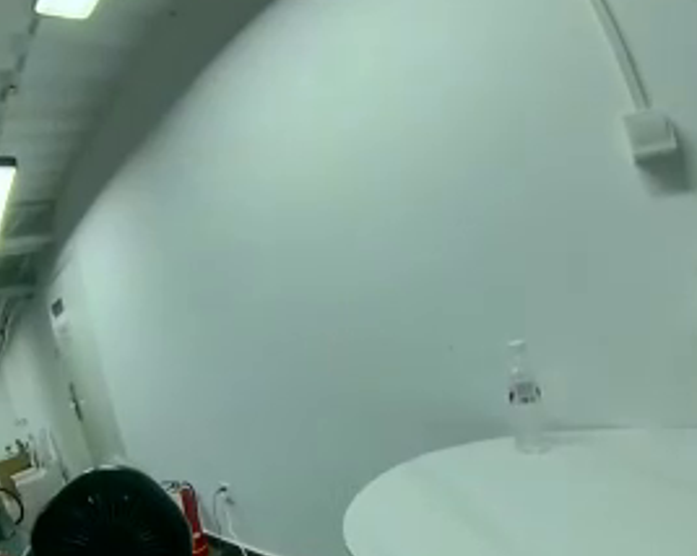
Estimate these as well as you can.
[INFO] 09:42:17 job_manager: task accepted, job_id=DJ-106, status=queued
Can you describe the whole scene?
A tilted indoor view shows a large pale wall with a rounded white table in front of it at the lower right, and a clear bottle stands on the table. On the left are bright ceiling lights, a door and some clutter, with a dark rounded object and something red near the bottom. A small white box with a strip running up from it is fixed to the wall at the upper right.
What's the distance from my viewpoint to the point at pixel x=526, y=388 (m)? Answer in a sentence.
The point at pixel x=526, y=388 appears at a camera distance of 0.72 m.
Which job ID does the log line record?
The log line records the job ID DJ-106.
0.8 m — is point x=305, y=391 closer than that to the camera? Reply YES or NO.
NO
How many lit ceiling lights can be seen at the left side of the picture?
Two lit ceiling lights can be seen.
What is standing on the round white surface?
A clear bottle
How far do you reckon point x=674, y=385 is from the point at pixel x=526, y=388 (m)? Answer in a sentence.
Measured point to point, point x=674, y=385 and the point at pixel x=526, y=388 are 0.32 m apart.
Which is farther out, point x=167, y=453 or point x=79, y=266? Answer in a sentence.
Comparing point x=79, y=266 and point x=167, y=453, the more distant object is point x=79, y=266.
